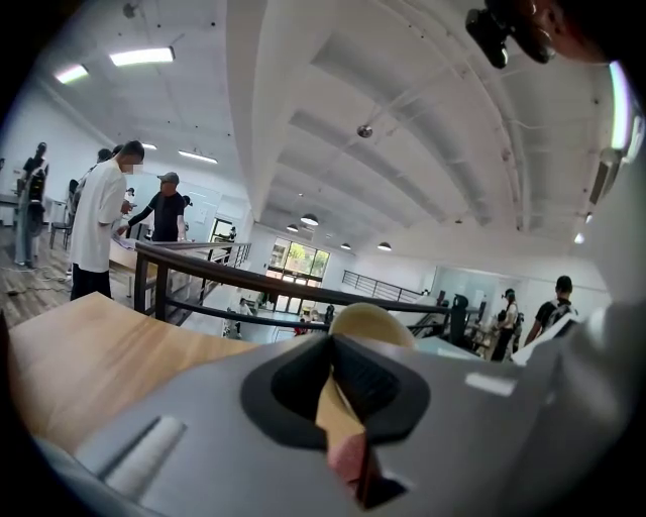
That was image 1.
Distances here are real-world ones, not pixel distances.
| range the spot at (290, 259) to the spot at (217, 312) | 6.91 m |
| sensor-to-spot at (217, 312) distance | 0.66 m |
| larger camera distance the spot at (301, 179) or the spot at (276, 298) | The spot at (276, 298) |
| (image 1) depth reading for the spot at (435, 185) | 3.38 m |
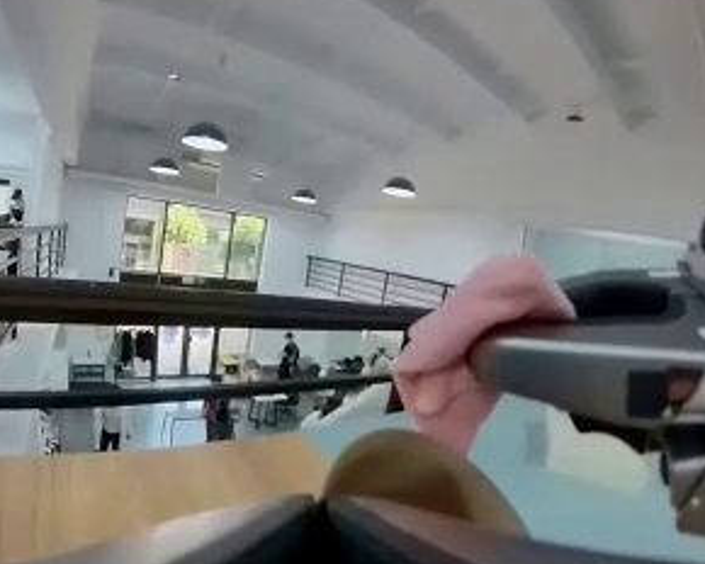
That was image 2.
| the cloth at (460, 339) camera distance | 0.14 m |
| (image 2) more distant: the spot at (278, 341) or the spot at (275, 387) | The spot at (278, 341) |
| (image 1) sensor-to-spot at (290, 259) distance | 7.44 m |
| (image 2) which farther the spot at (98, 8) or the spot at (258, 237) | The spot at (258, 237) |
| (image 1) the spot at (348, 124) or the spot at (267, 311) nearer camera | The spot at (348, 124) |
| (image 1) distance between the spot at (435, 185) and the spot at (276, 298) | 8.46 m |
